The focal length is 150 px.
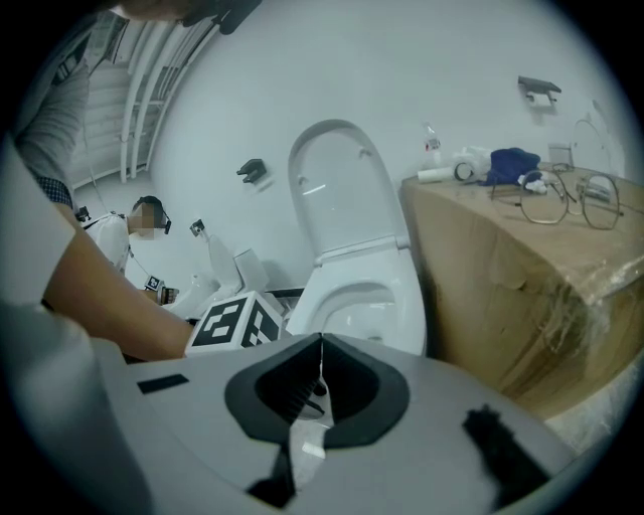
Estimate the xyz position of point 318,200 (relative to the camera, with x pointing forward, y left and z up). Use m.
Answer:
(0.582, 0.024, 0.225)

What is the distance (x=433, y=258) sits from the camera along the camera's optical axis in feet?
0.981

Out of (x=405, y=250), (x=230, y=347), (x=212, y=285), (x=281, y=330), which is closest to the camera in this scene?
(x=230, y=347)

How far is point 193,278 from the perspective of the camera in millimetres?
1524

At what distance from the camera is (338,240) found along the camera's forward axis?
0.609 meters

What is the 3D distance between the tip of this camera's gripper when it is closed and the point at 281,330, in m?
0.076

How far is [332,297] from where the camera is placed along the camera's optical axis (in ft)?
1.743

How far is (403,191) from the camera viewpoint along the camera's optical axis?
62.3 centimetres

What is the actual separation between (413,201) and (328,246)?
0.361 metres

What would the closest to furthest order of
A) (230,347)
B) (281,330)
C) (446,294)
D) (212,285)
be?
(230,347) → (281,330) → (446,294) → (212,285)

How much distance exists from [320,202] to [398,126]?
53.6 cm

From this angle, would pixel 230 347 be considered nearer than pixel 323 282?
Yes

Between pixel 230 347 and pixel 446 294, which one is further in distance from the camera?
pixel 446 294

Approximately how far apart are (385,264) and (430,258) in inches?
6.28

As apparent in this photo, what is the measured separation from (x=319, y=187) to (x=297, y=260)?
70.9 cm

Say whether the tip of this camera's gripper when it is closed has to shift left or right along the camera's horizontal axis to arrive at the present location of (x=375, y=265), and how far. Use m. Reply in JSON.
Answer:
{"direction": "right", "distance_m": 0.180}

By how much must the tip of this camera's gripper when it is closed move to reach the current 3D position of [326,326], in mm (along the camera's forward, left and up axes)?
(413, -14, -198)

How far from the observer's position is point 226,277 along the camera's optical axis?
1.039 meters

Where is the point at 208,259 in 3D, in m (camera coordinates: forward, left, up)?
(1.682, 1.496, -0.025)

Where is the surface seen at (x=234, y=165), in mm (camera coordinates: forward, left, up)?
(927, 664, 681)

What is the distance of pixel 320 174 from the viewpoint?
0.546 meters

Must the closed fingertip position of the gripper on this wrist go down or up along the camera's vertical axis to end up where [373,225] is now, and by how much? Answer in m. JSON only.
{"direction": "up", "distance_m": 0.170}

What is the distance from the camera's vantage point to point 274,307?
119.3 centimetres

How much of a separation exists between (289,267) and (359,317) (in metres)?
0.845

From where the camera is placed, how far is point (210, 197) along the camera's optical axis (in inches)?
46.19

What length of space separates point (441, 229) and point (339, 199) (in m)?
0.400

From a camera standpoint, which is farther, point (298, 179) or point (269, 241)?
point (269, 241)
